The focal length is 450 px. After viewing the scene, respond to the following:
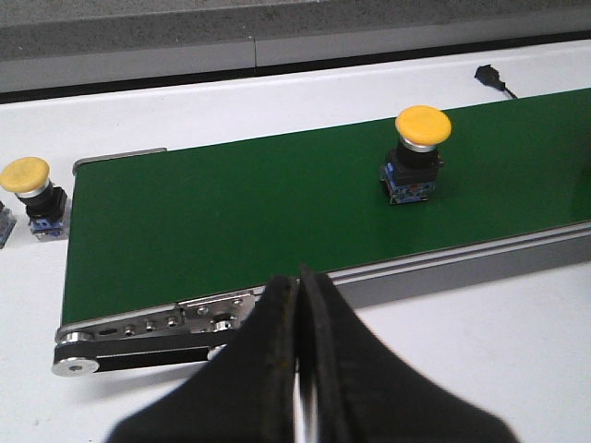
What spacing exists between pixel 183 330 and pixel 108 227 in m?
0.10

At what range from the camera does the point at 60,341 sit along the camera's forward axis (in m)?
0.29

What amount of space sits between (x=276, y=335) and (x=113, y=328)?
25.5cm

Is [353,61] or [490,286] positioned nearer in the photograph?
[490,286]

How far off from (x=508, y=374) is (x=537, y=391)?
0.02 metres

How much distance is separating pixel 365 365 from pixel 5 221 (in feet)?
1.46

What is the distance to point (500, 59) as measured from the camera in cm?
60.7

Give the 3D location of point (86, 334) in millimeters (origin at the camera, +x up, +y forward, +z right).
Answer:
(-87, 298, -137)

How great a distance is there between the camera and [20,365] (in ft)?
1.15

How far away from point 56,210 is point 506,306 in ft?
1.31

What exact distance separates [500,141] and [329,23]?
9.80 inches

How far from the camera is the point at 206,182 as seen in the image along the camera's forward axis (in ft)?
1.24

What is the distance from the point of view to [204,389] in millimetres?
67

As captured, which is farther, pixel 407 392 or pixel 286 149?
pixel 286 149

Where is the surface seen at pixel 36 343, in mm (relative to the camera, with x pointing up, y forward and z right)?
(-113, 360, -205)

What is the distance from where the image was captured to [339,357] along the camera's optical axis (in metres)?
0.08

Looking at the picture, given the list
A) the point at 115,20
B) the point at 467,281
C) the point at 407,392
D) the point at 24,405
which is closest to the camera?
the point at 407,392

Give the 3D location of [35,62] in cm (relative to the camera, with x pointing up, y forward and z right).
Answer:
(15.6, 51.4, -29.4)

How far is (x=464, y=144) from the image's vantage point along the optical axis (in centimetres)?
40.7

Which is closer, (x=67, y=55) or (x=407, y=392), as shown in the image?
(x=407, y=392)

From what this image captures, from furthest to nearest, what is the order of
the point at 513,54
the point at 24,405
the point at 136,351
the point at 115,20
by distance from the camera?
the point at 513,54 > the point at 115,20 > the point at 24,405 > the point at 136,351

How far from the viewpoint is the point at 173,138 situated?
1.666ft

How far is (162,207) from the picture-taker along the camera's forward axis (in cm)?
36.3
